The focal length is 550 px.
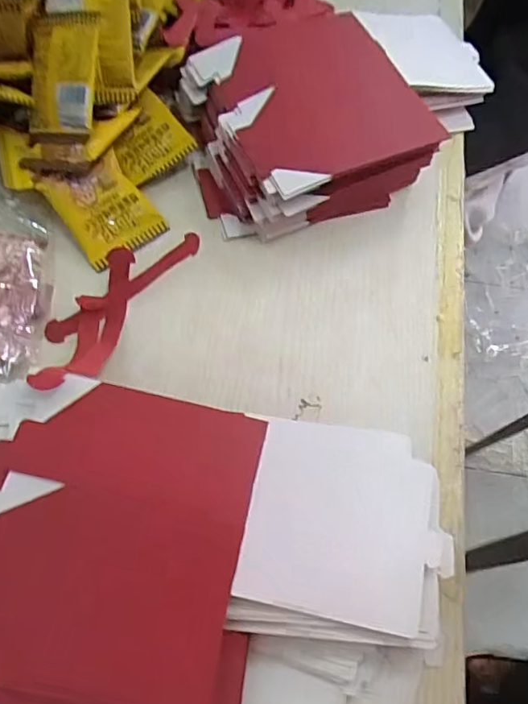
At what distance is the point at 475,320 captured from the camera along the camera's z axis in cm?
127.6

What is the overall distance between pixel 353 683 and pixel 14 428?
0.242 m

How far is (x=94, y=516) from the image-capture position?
0.298m

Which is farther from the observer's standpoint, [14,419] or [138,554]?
[14,419]

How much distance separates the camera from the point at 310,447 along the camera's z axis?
33.2 centimetres

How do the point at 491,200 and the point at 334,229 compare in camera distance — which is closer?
the point at 334,229

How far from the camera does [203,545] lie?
297 mm

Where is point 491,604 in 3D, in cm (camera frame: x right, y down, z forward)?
(44.9, 49.8, 107.1)

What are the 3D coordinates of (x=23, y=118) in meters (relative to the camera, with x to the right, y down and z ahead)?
(-0.206, -0.200, 0.471)

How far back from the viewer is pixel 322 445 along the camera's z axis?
334 millimetres

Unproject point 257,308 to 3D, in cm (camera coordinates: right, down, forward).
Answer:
(-0.5, -3.3, 42.0)

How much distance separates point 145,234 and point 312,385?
18.6 centimetres

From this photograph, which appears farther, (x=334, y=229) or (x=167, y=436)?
(x=334, y=229)

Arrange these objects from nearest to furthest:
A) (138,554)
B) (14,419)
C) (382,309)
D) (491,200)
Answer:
(138,554) < (14,419) < (382,309) < (491,200)

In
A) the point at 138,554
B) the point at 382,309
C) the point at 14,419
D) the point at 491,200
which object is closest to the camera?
the point at 138,554

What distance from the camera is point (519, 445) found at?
1.157 m

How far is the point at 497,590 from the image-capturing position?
1076mm

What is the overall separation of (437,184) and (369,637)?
1.161 feet

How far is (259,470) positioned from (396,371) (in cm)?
13.8

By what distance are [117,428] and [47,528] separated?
65 mm

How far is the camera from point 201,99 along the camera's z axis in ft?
1.522

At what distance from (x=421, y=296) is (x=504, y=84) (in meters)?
0.490

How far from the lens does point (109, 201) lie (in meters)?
0.439
